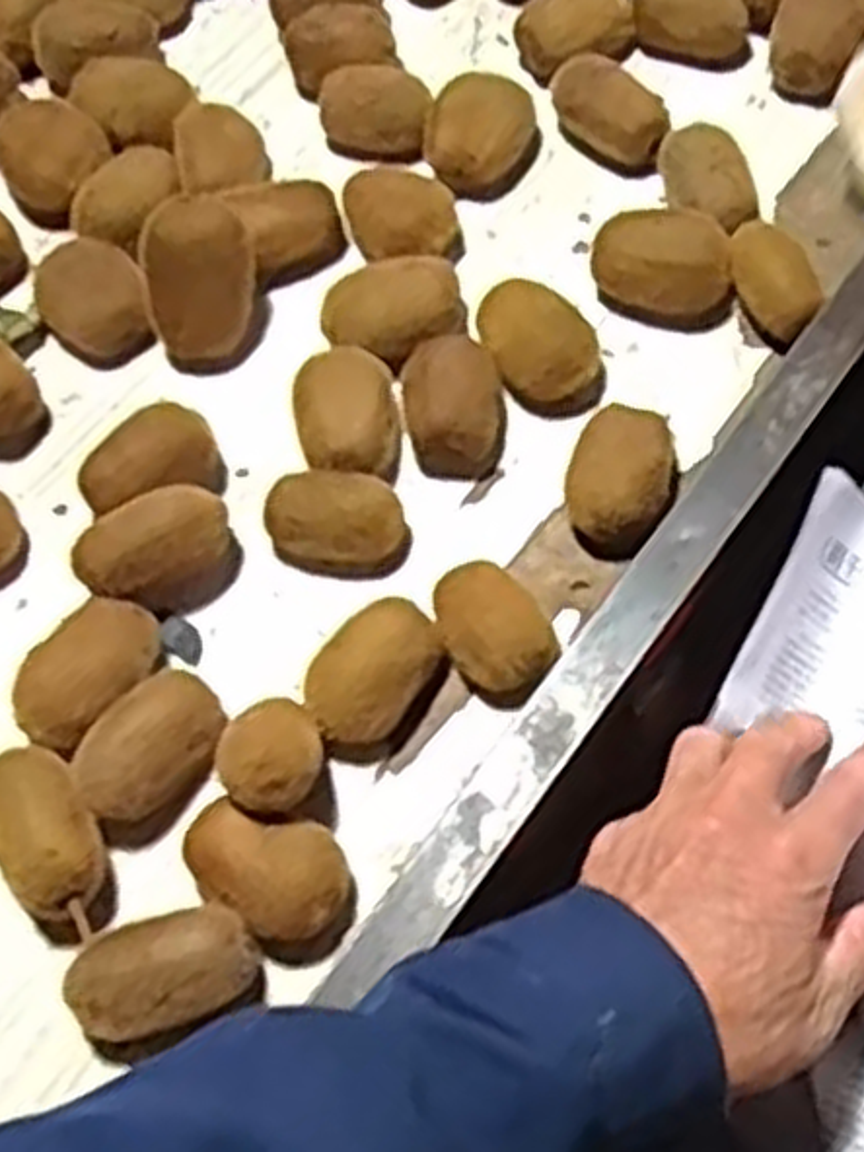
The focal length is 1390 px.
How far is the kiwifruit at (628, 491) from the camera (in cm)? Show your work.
Endpoints: (621, 404), (621, 560)
True size ≈ 7.5 cm
Size in pixels = 560 − 404 = 156 px
Depth = focal length × true size / size in pixels = 1390 × 7.5 / 156 = 66.8 cm
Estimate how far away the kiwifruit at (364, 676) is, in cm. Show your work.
Endpoints: (428, 617), (323, 736)
True size ≈ 7.2 cm
Size in pixels = √((428 − 323)² + (736 − 617)²) = 159 px
Depth = focal length × true size / size in pixels = 1390 × 7.2 / 159 = 62.9 cm
